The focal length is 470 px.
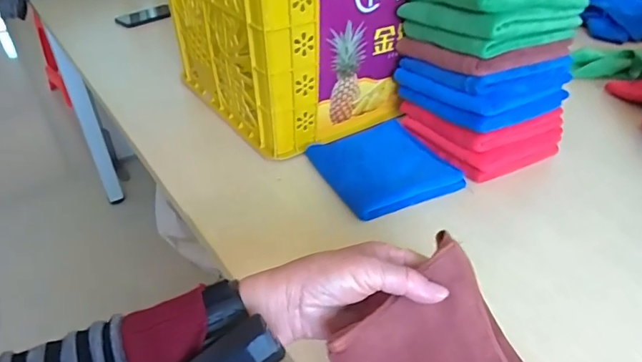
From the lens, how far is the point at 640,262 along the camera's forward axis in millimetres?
541

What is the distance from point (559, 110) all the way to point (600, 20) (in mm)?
731

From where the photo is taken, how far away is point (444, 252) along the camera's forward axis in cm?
36.0

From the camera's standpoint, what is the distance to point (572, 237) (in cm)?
55.9

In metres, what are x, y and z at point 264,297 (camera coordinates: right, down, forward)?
(-0.039, 0.081, 0.328)

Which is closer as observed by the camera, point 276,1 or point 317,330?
point 317,330

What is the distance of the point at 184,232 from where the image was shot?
1.528 m

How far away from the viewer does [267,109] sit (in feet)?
2.229

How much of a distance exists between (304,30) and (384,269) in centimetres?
40.7

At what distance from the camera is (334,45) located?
0.671 meters

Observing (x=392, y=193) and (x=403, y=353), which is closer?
(x=403, y=353)

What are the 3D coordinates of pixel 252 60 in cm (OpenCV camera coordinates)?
(-9.5, -16.7, 65.2)

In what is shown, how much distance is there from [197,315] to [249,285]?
0.132 ft

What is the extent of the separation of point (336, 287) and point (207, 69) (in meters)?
0.625

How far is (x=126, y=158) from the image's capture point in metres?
2.250

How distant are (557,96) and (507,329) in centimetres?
39.0

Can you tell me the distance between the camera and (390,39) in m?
0.729

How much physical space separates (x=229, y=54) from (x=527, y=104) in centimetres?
44.4

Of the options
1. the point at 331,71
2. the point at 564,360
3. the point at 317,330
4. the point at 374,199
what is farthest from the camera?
the point at 331,71

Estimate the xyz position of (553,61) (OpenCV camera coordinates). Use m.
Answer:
(0.322, -0.165, 0.651)

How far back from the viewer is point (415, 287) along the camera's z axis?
12.72 inches

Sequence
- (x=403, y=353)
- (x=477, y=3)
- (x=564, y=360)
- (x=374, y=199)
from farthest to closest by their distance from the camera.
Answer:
(x=374, y=199), (x=477, y=3), (x=564, y=360), (x=403, y=353)
